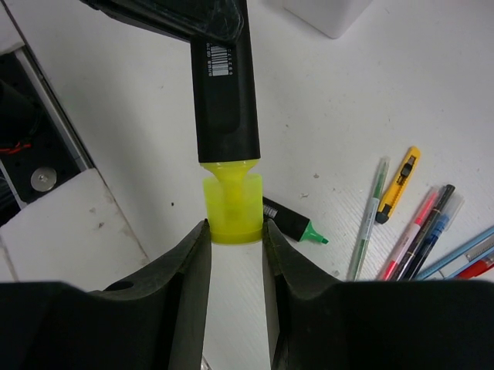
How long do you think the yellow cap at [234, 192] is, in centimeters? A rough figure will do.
approx. 4cm

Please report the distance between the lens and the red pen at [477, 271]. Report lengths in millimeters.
approx. 315mm

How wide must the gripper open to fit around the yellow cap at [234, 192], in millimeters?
approx. 25mm

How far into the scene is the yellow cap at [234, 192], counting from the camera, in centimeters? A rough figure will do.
approx. 13cm

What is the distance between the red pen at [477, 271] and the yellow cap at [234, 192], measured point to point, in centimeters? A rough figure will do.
approx. 32cm

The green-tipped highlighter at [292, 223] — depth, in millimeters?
approx. 322mm

